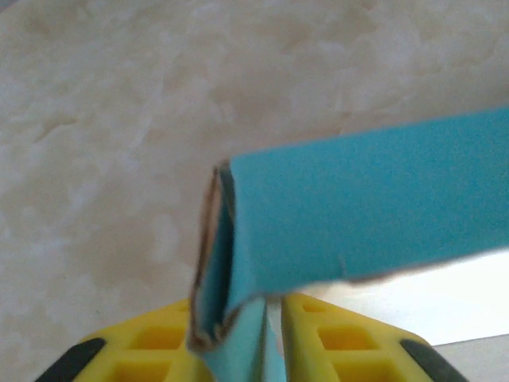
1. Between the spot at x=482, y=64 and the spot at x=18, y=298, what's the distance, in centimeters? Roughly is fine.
30 cm
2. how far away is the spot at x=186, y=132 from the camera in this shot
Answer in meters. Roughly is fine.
0.19 m
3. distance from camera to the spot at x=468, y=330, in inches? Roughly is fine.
6 in
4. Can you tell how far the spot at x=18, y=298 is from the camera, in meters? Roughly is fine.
0.16 m
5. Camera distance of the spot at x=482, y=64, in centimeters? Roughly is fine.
19 cm
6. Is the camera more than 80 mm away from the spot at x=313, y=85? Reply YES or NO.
YES
